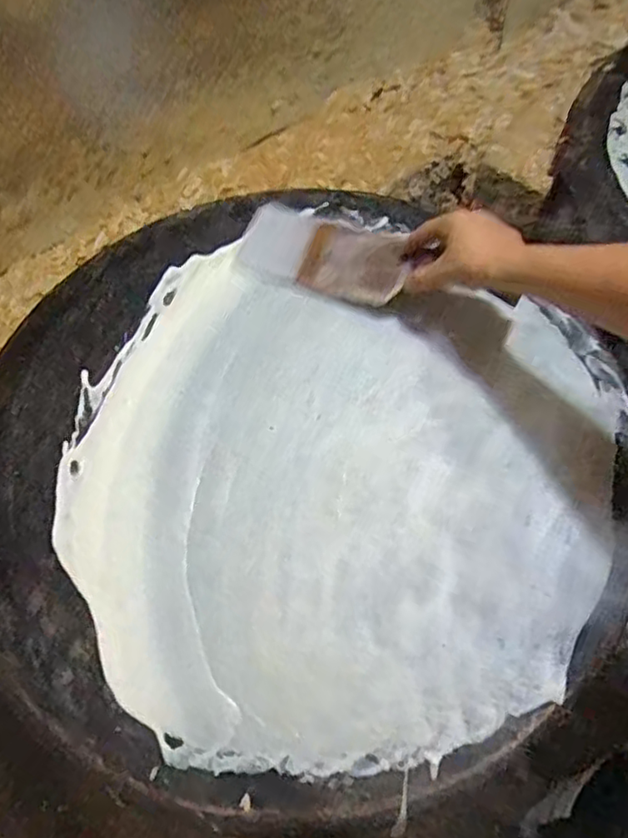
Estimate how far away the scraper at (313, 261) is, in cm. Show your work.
Edge pixels: (242, 236), (407, 275)
True size ≈ 17.7 cm
Apparent size = √((407 − 242)² + (275 − 236)²) = 170 px
Focal length ≈ 640 px
Depth = focal length × true size / apparent size = 640 × 17.7 / 170 = 66.6 cm
